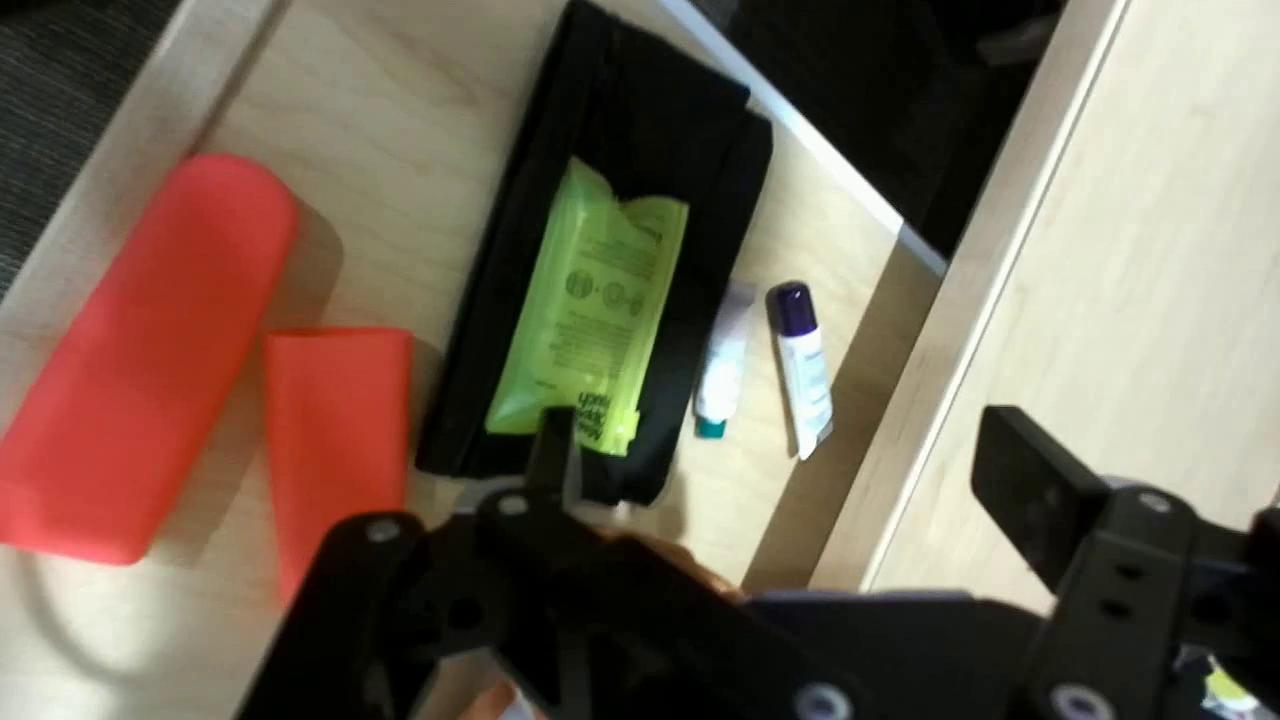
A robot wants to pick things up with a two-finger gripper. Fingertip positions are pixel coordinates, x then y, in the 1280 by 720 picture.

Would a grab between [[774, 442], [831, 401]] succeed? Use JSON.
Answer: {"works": true}

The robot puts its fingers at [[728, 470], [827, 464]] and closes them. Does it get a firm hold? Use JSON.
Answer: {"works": false, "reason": "slips"}

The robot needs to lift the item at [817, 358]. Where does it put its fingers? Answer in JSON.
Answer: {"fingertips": [[740, 368], [842, 366]]}

